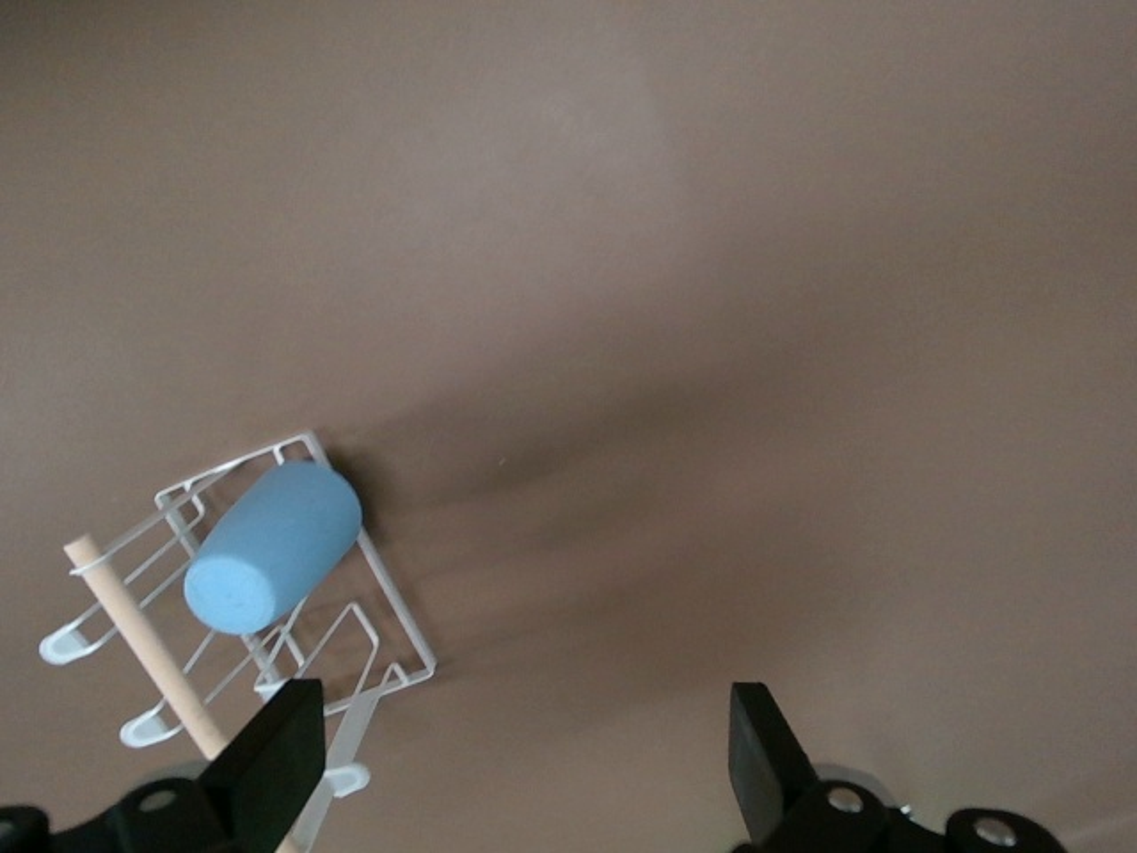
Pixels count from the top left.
(1) Check whether the width of the light-blue cup is under 0.13 metres. (Y/N)
Solution: Y.
(2) What would a ruler say the light-blue cup is, lengthwise? No need to be exact.
Solution: Approximately 0.13 metres.
(3) How far away from the viewer does the wooden dowel sit? No need to be exact.
Solution: Approximately 0.38 metres.
